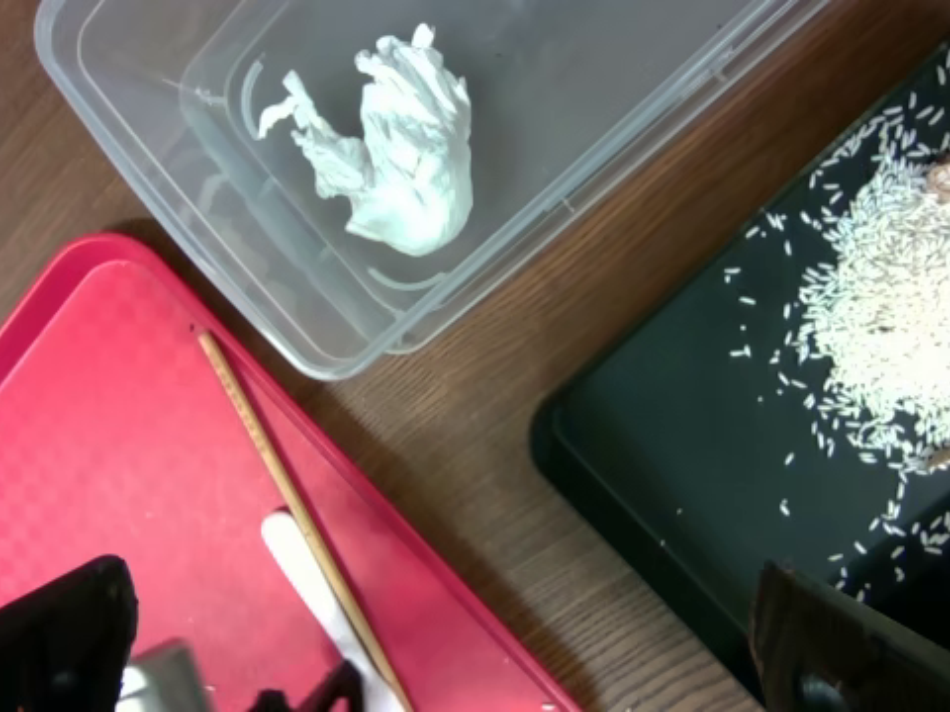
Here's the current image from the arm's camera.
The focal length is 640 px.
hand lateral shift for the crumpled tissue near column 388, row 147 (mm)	25 to the left
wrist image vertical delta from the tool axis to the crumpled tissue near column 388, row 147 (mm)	37 up
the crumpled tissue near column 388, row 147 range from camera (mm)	282
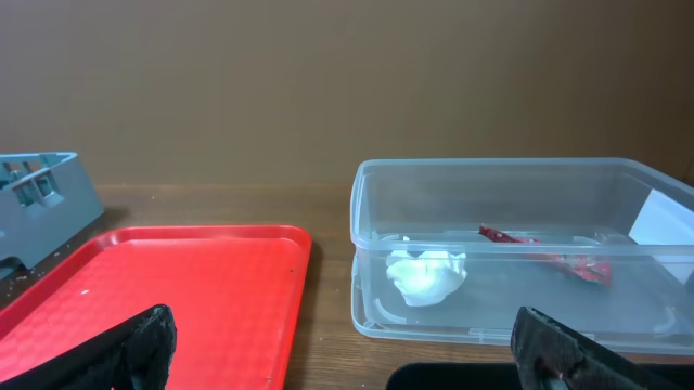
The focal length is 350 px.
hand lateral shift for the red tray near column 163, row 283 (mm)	208 to the left
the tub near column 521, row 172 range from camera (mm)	420
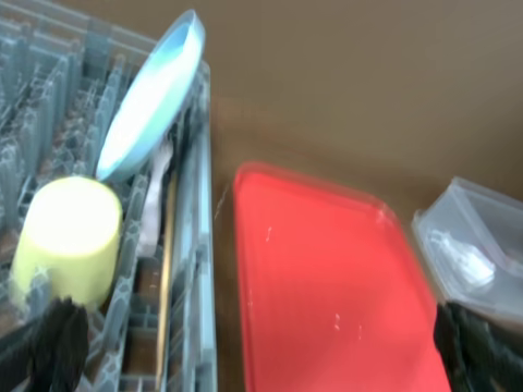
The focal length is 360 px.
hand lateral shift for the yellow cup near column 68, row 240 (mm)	123 to the left
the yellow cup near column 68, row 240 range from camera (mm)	225
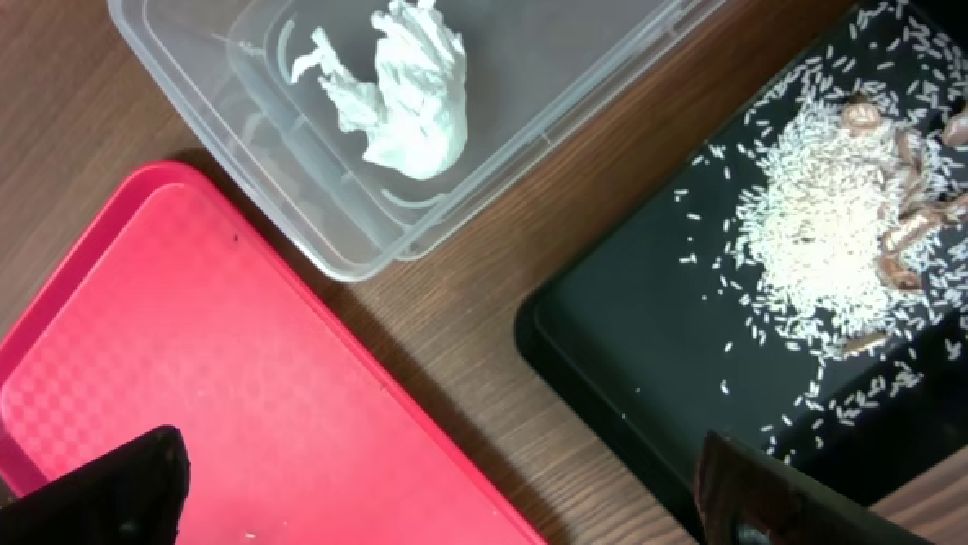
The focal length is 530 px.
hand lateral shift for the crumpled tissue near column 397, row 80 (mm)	25 to the left
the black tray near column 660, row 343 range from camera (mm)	307
